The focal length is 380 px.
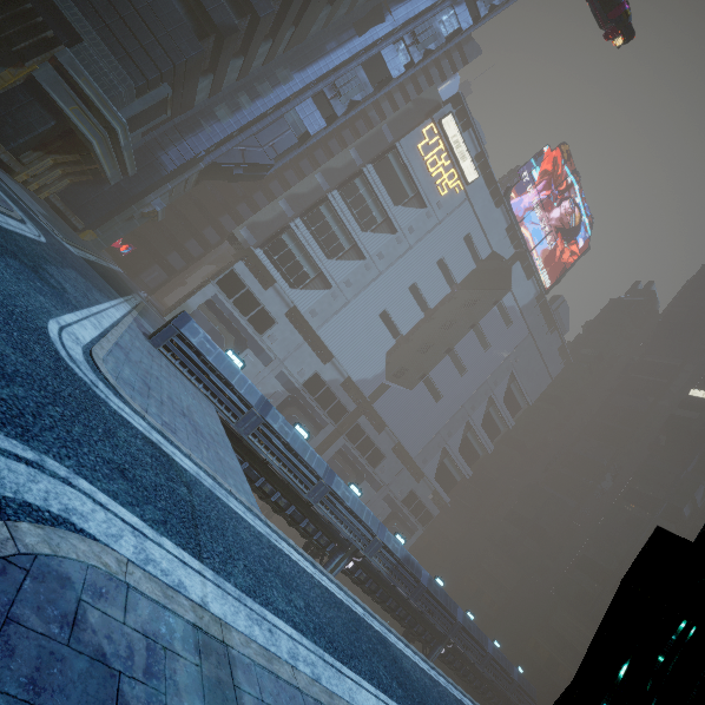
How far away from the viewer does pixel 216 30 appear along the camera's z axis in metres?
23.7

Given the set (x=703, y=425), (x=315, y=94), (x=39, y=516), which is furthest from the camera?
(x=703, y=425)

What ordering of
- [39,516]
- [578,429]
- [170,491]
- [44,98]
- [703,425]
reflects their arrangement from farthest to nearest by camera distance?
1. [578,429]
2. [703,425]
3. [44,98]
4. [170,491]
5. [39,516]

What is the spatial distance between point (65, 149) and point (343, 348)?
1315 inches

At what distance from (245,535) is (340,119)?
4786 cm

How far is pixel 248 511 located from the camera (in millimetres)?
8599

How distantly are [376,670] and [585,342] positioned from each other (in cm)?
8663

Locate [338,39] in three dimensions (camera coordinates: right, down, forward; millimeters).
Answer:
(-1259, -29513, 35673)

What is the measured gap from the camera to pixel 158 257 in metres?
52.4

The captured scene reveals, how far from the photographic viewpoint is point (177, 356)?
56.7 feet

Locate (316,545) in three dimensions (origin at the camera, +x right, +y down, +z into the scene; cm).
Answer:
(-218, 1175, 2300)

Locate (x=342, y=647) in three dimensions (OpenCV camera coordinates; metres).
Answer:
(-0.17, 5.19, 6.62)

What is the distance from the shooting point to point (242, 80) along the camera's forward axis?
3213 cm

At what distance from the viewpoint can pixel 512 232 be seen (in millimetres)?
60616

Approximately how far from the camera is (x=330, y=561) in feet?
76.5

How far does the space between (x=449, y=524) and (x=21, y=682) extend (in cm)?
7455

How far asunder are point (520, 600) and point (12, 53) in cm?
7270

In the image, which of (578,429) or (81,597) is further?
(578,429)

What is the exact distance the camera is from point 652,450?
57775 mm

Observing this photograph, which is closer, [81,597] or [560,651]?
[81,597]

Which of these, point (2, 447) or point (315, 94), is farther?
point (315, 94)

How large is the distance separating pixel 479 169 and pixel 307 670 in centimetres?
6424

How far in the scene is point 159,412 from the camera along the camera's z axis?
8772 millimetres
